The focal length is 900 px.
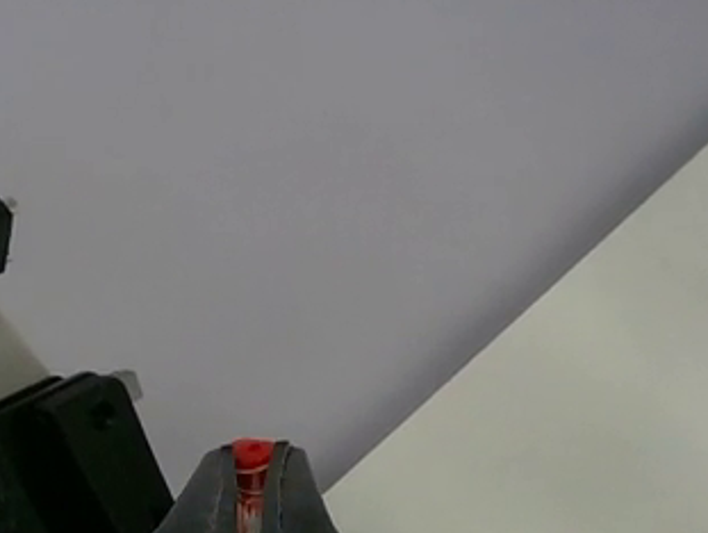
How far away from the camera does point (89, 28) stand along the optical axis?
0.55 metres

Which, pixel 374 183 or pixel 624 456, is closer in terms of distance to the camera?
pixel 624 456

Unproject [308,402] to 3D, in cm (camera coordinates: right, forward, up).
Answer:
(-3.6, 68.4, -10.4)

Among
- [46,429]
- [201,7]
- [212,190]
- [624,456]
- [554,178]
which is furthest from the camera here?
[554,178]

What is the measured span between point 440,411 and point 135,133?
28.7 centimetres

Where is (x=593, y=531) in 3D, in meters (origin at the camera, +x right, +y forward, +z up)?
(0.131, 0.493, -0.146)

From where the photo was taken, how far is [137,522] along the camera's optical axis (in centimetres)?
21.5

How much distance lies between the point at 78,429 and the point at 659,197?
20.65 inches

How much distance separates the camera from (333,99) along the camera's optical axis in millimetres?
599

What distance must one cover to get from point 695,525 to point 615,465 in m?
0.07

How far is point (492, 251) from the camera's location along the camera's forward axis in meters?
0.67

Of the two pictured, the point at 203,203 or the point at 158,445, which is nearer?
the point at 203,203

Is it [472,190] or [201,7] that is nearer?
[201,7]

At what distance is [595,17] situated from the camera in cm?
61.9

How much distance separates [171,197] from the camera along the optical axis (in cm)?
59.8

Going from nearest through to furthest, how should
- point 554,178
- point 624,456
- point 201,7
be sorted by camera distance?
point 624,456 < point 201,7 < point 554,178

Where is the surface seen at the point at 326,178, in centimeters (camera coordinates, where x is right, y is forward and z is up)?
(-2.0, 61.9, 5.8)

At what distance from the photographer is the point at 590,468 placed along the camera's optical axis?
52.5 cm

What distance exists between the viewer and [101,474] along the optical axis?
0.22 metres

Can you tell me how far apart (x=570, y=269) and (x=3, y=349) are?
0.52m

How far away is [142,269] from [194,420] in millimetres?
129

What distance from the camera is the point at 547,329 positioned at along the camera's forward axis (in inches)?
25.00

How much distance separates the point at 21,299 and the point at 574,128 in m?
0.40
